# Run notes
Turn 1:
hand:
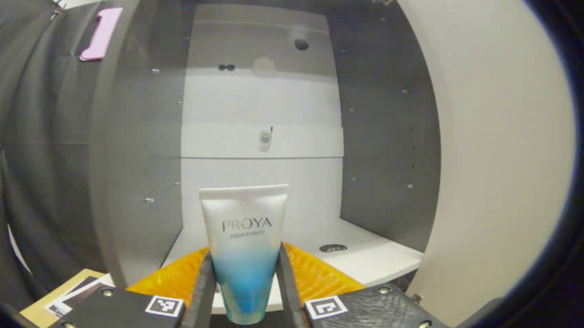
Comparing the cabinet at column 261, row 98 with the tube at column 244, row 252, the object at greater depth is the cabinet.
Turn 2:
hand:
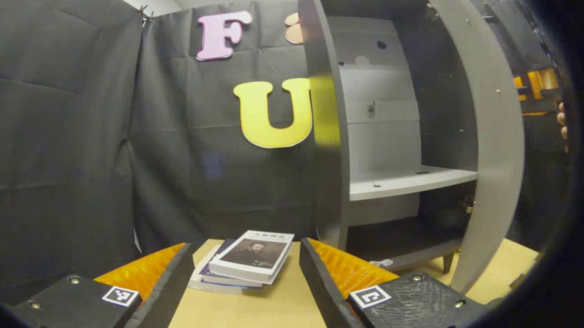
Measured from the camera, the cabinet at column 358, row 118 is 72 centimetres away.
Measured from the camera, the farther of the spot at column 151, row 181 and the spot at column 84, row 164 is the spot at column 151, row 181.
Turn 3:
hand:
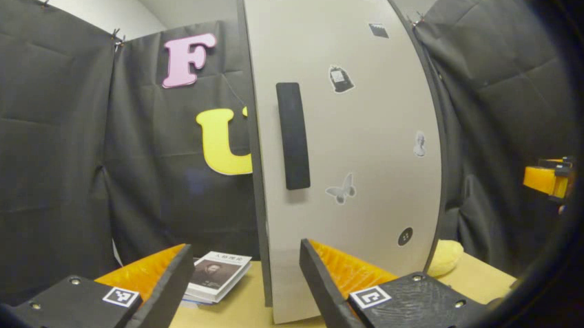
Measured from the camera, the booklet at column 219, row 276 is 62 centimetres away.
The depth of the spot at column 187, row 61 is 97 centimetres.
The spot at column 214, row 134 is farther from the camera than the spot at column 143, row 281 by 88 centimetres.
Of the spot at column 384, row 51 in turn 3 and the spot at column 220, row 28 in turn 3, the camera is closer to the spot at column 384, row 51 in turn 3.
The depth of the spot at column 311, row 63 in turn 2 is 61 centimetres.
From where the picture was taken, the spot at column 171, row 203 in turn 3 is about 94 centimetres away.
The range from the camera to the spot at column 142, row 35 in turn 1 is 16 centimetres.
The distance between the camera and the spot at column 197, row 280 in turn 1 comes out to 10 centimetres.
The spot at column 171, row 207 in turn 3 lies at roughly 94 centimetres from the camera.
